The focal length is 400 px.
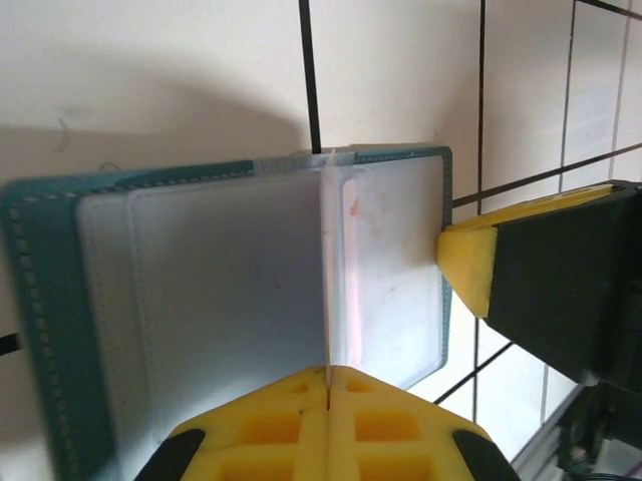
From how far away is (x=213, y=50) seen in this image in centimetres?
10.2

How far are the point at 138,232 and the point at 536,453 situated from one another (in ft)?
1.127

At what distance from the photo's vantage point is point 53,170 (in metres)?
0.085

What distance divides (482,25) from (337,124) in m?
0.098

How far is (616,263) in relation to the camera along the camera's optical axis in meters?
0.111

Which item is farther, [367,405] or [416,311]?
[416,311]

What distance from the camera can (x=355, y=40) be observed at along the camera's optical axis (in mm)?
131

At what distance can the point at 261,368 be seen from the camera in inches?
4.87

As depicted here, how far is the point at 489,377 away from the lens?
0.235m

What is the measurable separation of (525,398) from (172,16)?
305mm

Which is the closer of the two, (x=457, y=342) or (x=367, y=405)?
(x=367, y=405)

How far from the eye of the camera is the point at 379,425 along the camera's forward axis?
0.233 feet

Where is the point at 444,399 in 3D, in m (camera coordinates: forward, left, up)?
(0.206, -0.066, -0.082)

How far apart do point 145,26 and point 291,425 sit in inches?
3.65

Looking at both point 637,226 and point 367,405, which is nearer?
point 367,405

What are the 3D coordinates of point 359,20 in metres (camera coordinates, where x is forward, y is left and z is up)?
(0.131, -0.013, 0.074)

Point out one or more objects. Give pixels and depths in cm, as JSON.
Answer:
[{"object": "thin pale credit card", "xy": [328, 272], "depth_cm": 13.5}]

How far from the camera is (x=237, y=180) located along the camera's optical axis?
111 millimetres
